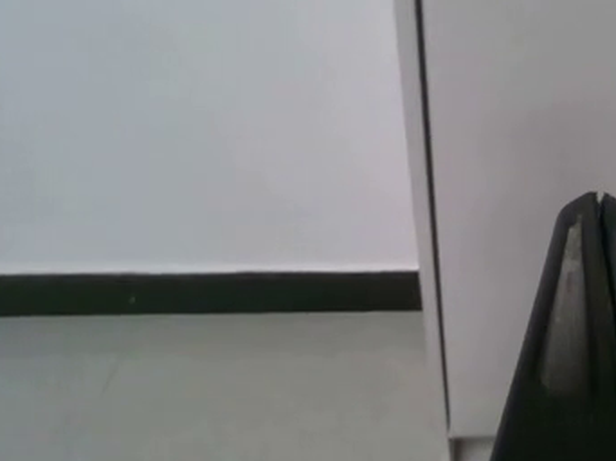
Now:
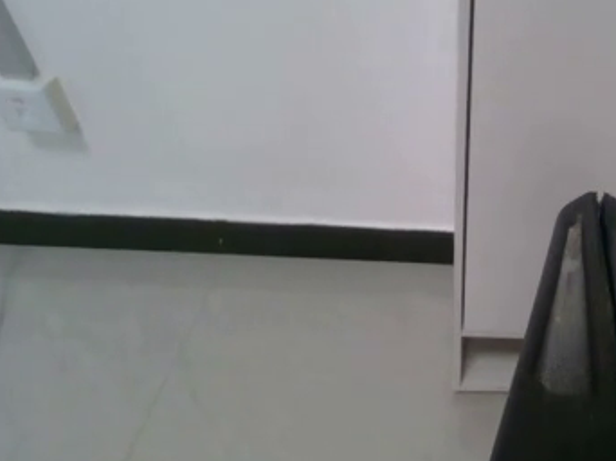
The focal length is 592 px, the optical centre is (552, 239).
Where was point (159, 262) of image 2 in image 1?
[51, 330]
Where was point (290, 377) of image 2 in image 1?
out of view
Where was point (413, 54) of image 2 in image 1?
[355, 33]
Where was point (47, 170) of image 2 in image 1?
out of view
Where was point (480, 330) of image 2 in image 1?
[473, 429]
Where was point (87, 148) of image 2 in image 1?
out of view
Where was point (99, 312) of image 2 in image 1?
out of view
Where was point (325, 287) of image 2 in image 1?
[270, 353]
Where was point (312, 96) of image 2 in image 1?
[221, 100]
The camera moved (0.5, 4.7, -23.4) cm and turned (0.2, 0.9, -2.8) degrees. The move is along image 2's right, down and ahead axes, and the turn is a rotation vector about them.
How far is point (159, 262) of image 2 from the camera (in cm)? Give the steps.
Match in image 1: (51, 330)
Lens distortion: small
Without the rotation = (51, 330) rotated by (-0.2, -0.9, 2.8) degrees = (31, 308)
Disparity in x = 31 − 159 = -128 px
Pixels from centre = 31 − 552 = -521 px
Depth = (focal length × move right − pixels from centre × move ahead) ÷ disparity = (592 × 0.5 − (-521) × (-23.4)) ÷ (-128) = (296 − 12191.4) ÷ (-128) = -11895.4 ÷ (-128) = 92.9 cm
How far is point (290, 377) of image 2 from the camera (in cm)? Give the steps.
Match in image 1: out of view, so can't triangulate
Depth ≈ 81.4 cm
